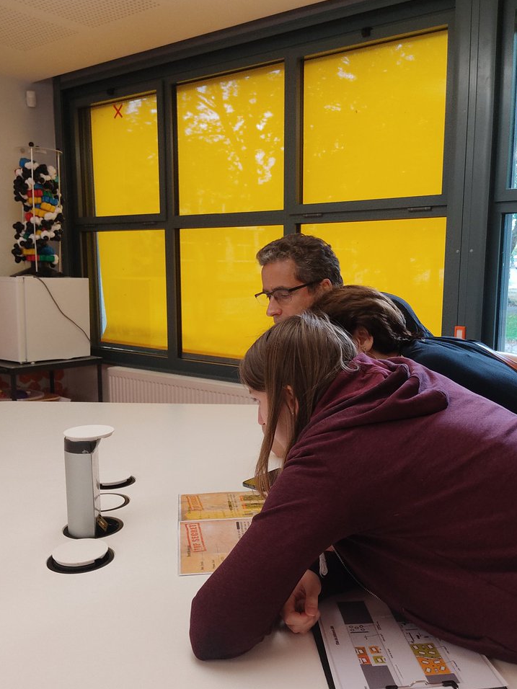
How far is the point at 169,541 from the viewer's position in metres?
1.25

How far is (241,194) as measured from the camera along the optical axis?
3.69 metres

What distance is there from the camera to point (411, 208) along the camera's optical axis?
3018 millimetres

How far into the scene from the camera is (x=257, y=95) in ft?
11.7

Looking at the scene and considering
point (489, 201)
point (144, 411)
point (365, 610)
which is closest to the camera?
point (365, 610)

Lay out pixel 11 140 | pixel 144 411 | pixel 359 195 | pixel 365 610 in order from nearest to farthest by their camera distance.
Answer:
1. pixel 365 610
2. pixel 144 411
3. pixel 359 195
4. pixel 11 140

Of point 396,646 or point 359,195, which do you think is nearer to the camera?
point 396,646

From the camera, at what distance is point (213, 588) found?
0.85 metres

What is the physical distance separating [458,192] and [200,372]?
1890 mm

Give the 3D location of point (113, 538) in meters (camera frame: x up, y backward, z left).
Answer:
(-0.40, -1.28, 0.30)

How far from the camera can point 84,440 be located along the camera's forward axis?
48.7 inches

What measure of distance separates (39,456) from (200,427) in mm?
533

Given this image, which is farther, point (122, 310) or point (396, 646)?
point (122, 310)

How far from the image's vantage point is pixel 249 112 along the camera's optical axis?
3.62 metres

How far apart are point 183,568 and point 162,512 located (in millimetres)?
270

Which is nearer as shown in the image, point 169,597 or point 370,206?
point 169,597

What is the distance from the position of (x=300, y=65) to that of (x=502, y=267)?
154 cm

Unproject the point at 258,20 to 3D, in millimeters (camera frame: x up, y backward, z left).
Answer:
(1720, -3347, -1)

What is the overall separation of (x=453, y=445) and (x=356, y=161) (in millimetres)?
2649

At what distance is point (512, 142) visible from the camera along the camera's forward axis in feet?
8.95

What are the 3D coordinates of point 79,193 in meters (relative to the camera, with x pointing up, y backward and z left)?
(1.06, -4.44, 1.26)

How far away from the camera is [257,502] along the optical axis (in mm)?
1442

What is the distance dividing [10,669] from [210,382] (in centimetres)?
284
